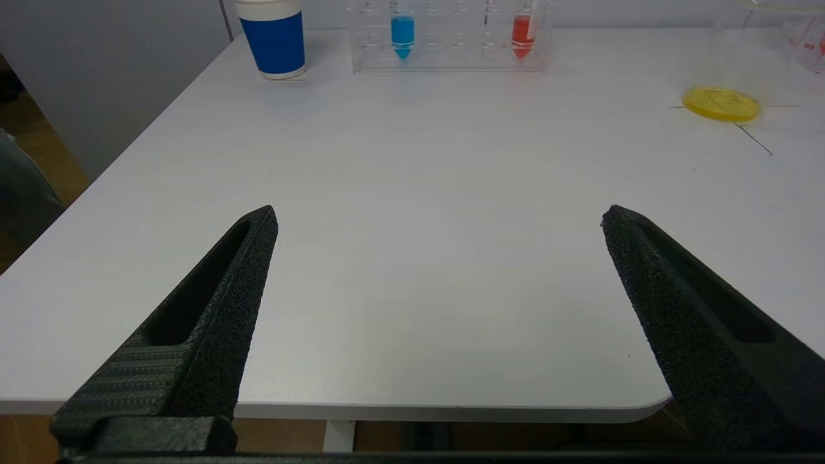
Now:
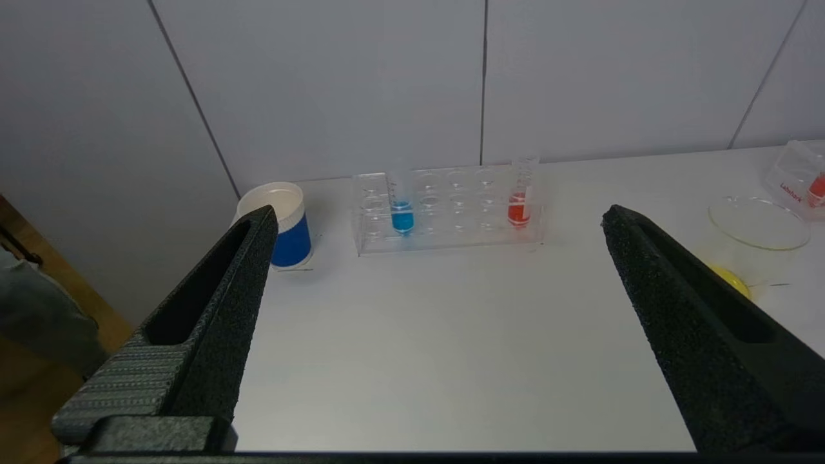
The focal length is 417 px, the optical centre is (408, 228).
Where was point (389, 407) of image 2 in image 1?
[376, 159]
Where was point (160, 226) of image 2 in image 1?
[150, 78]
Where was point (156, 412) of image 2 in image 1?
on the gripper
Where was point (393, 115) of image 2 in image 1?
out of view
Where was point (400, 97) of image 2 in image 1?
out of view
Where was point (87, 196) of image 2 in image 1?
[75, 28]
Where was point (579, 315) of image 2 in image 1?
[579, 111]
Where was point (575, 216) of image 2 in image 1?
[579, 55]
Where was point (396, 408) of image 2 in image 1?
[384, 160]
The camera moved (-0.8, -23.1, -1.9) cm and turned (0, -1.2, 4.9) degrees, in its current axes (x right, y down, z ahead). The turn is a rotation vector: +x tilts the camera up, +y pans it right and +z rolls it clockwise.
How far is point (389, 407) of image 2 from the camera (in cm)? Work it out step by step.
Match in image 1: (376, 159)
Lens distortion: small
Corrected for the turn = (376, 159) rotated by (0, 1.2, -4.9) degrees = (379, 162)
Shift in y = 162 − 407 = -245 px
Pixels from centre = 162 − 228 = -66 px
Depth = (focal length × move down − pixels from centre × move ahead) / shift = (417 × (-23.1) − (-66) × (-1.9)) / (-245) = (-9632.7 − 125.4) / (-245) = -9758.1 / (-245) = 39.8 cm
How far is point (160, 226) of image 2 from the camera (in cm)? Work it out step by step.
Match in image 1: (150, 78)
Lens distortion: small
Corrected for the turn = (150, 78) rotated by (0, 1.2, -4.9) degrees = (150, 102)
Shift in y = 102 − 226 = -124 px
Pixels from centre = 102 − 228 = -126 px
Depth = (focal length × move down − pixels from centre × move ahead) / shift = (417 × (-23.1) − (-126) × (-1.9)) / (-124) = (-9632.7 − 239.4) / (-124) = -9872.1 / (-124) = 79.6 cm
